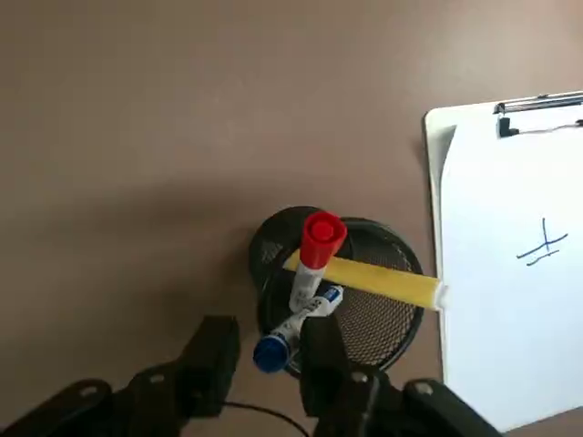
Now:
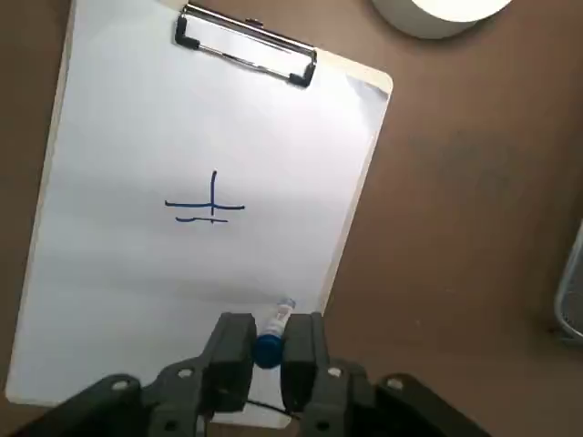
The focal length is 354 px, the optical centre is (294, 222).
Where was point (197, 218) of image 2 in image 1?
[538, 258]
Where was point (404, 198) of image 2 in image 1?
out of view
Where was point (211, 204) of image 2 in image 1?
[545, 243]
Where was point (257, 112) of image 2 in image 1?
[563, 160]
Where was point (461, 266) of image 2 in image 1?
out of view
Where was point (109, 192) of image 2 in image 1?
[480, 267]
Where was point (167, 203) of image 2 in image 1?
[518, 257]
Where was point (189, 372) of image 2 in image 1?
on the gripper
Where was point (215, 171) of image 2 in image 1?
[543, 218]
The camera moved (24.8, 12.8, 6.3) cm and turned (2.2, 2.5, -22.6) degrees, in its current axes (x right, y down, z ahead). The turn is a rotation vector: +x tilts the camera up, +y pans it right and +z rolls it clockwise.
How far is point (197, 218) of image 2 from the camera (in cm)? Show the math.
In image 1: (538, 258)
Lens distortion: small
Without the rotation = (538, 258) rotated by (-2.2, -2.5, 22.6) degrees = (484, 357)
Parallax in x = 484 - 197 = 287 px
Pixels from centre = 484 - 294 = 190 px
Depth = (focal length * move right - pixels from centre * move ahead) / parallax = (354 * 24.8 - 190 * 6.3) / 287 = (8779.2 - 1197) / 287 = 7582.2 / 287 = 26.4 cm
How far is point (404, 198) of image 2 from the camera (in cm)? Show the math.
In image 1: out of view, so can't triangulate
Depth by eye ~ 28.8 cm
